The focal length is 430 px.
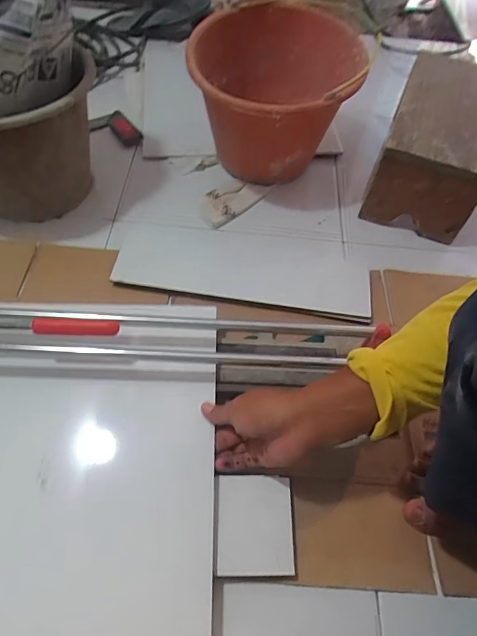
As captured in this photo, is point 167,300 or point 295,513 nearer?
point 295,513

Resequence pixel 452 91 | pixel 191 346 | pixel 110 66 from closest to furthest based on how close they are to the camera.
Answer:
pixel 191 346
pixel 452 91
pixel 110 66

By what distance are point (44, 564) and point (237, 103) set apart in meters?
0.646

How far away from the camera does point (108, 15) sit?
46.28 inches

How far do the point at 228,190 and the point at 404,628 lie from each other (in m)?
0.699

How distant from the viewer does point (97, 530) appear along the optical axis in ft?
1.503

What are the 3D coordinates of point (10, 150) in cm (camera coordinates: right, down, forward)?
(-31.9, -23.3, 60.2)

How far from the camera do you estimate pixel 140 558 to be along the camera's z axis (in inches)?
17.61

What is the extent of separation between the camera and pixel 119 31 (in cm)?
113.3

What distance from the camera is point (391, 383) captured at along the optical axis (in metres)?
0.420

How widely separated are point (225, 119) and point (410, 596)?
663mm

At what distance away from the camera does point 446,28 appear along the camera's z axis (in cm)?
149.5

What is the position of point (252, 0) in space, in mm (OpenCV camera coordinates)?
(35, -806, 1129)

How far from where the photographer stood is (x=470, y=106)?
2.521 feet

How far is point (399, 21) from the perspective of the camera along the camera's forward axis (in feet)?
4.643

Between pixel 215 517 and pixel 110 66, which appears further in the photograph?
pixel 110 66

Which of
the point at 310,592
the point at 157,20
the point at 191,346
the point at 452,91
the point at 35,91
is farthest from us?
the point at 157,20

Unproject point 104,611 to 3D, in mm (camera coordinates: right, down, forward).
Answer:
(-133, 292, 413)

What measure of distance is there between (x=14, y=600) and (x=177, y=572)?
0.163 m

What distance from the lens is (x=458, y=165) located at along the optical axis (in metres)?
0.682

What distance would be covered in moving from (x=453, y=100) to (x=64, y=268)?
28.17 inches

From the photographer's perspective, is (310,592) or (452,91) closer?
(310,592)

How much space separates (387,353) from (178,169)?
0.579 metres
